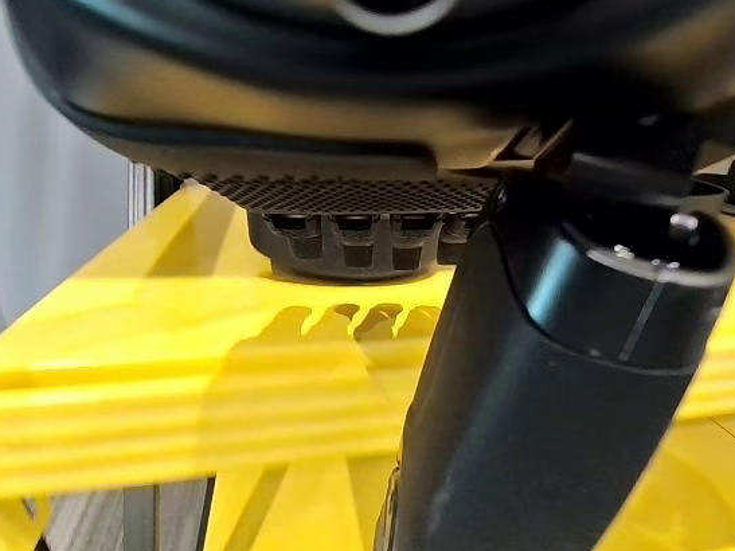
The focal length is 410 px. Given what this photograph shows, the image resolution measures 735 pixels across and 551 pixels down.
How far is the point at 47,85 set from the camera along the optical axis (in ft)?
0.188

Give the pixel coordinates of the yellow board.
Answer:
(140, 358)

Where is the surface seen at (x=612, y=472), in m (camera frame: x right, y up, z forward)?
(0.034, -0.028, 0.055)

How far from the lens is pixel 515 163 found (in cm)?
6.3

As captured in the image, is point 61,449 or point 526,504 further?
point 61,449

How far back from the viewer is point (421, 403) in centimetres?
7.1

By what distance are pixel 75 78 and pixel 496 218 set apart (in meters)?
0.059

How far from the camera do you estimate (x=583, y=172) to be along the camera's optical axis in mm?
50

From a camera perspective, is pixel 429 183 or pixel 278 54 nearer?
pixel 278 54

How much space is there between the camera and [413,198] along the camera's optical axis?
0.277 ft

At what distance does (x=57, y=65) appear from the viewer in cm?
5.3

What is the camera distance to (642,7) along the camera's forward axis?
4.3 cm

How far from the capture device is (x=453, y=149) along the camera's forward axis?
61mm

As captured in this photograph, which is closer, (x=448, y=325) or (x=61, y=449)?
(x=448, y=325)

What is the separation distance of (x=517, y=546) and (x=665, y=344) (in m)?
0.040

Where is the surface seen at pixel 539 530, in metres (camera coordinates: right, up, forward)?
(0.027, -0.039, 0.060)

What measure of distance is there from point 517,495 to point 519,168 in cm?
5.0
